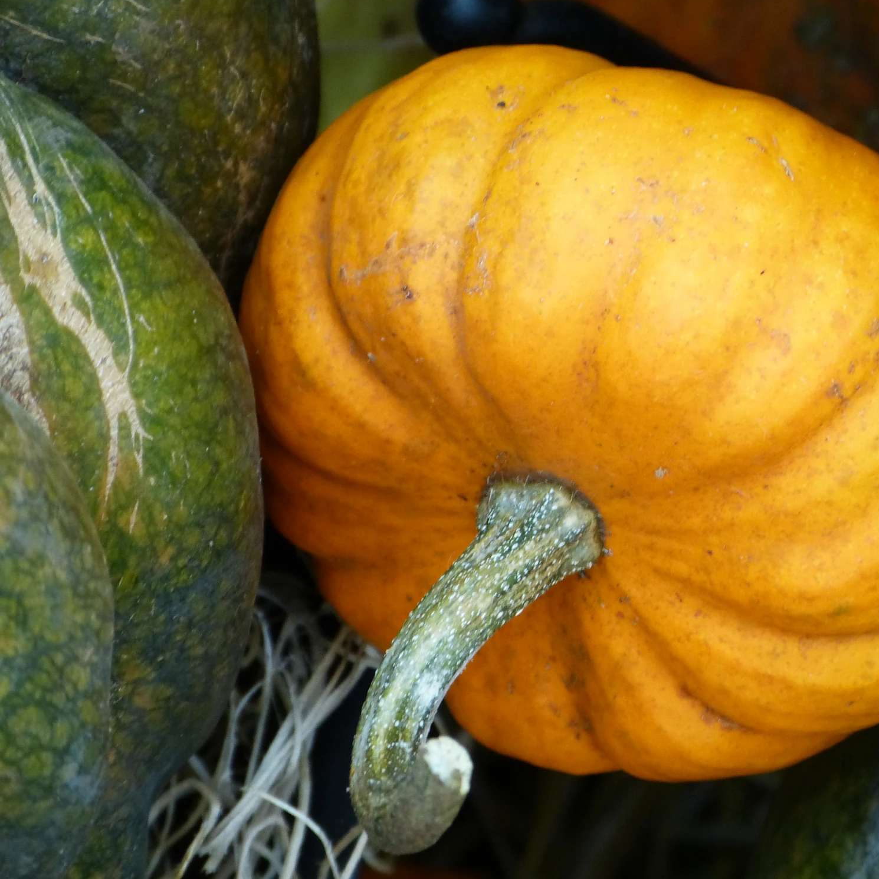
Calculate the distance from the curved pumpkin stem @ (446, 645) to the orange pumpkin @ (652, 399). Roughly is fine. It's about 4 centimetres.
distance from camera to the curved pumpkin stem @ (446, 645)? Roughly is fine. Looks like 26 centimetres.
